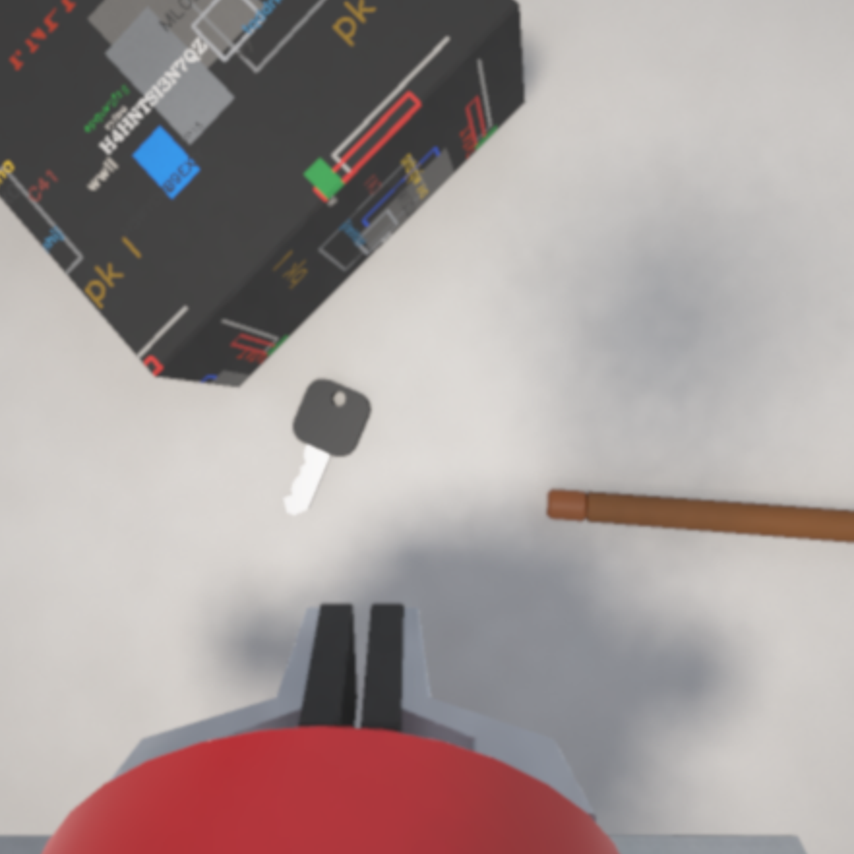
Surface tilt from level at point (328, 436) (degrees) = 0
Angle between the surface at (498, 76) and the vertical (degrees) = 0
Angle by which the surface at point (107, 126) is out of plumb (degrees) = 90
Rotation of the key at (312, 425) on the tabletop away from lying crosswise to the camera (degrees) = 67
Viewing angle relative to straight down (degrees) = 9
